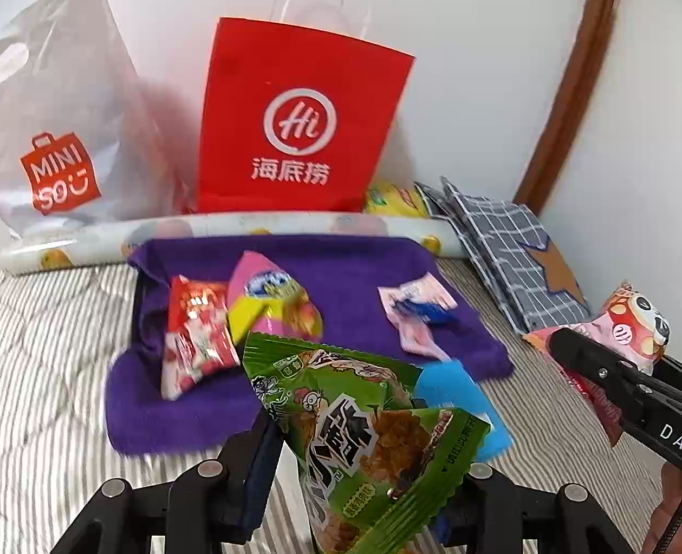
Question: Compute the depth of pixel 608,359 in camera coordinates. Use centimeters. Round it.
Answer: Maybe 12 cm.

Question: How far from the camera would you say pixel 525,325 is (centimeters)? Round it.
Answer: 39 cm or so.

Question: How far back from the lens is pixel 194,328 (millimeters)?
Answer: Around 234 mm.

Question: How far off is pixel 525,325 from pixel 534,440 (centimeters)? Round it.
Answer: About 17 cm apart.

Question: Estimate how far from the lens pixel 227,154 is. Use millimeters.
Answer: Looks like 361 mm.

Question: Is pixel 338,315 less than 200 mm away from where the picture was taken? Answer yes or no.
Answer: No.

